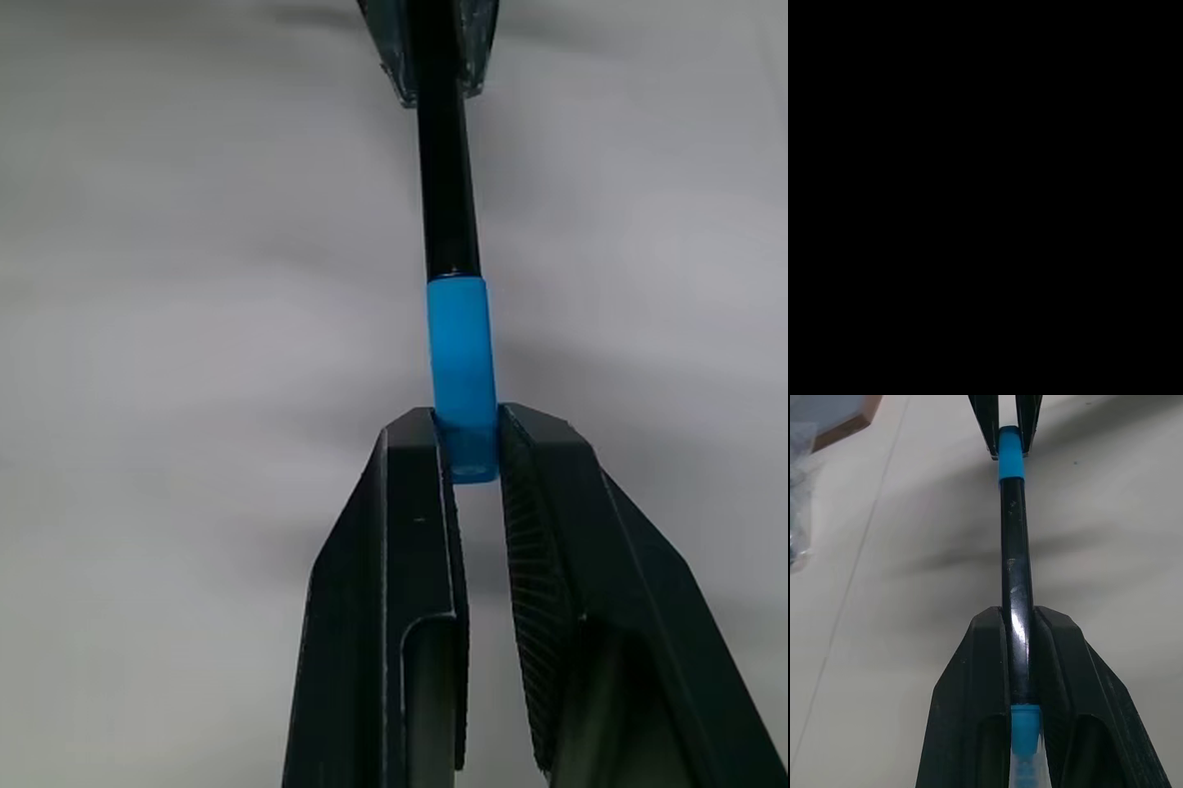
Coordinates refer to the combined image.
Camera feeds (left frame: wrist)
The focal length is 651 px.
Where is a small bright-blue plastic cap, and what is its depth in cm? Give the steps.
Position in the image: (455, 371)
Edges: (455, 276), (471, 483)
Span in pixels = √((471 − 455)² + (483 − 276)²) = 208 px
Real span ≈ 3.2 cm
Depth = focal length × real span / span in pixels = 651 × 3.2 / 208 = 10.0 cm
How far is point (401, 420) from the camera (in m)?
0.09
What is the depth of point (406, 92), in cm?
12.4
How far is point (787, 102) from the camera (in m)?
0.32
